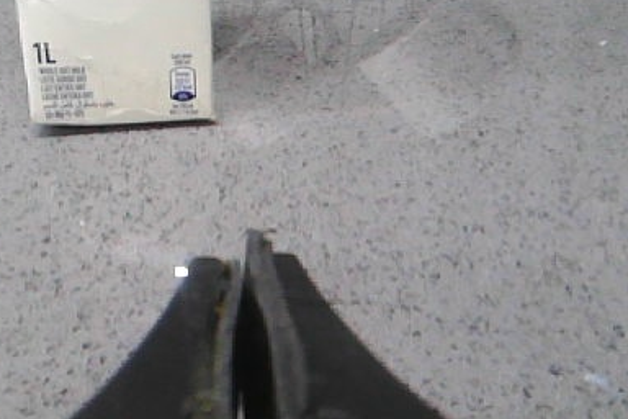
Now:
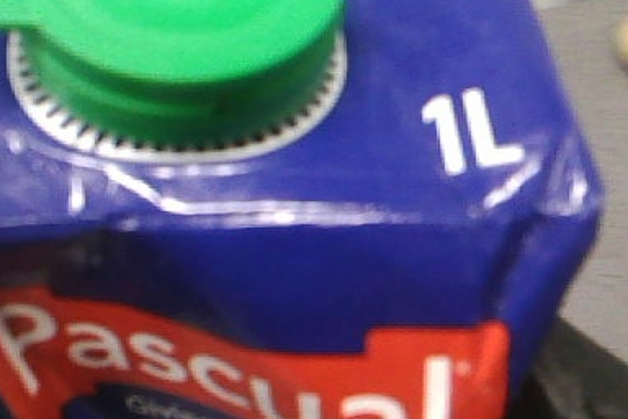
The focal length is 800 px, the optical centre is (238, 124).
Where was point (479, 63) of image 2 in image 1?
out of view
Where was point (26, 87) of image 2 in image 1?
out of view
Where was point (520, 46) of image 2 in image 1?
out of view
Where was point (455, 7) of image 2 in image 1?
out of view
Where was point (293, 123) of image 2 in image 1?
out of view
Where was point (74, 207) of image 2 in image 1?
out of view
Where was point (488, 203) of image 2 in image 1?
out of view
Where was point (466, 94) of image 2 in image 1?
out of view
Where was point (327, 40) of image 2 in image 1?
out of view
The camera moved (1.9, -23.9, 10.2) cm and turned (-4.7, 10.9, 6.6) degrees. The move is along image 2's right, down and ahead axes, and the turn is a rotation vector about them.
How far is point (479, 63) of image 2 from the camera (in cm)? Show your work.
Same point in image 1: out of view, so can't triangulate
Depth ≈ 6.8 cm
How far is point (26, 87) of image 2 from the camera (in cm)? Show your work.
Same point in image 1: out of view, so can't triangulate
Depth ≈ 6.8 cm
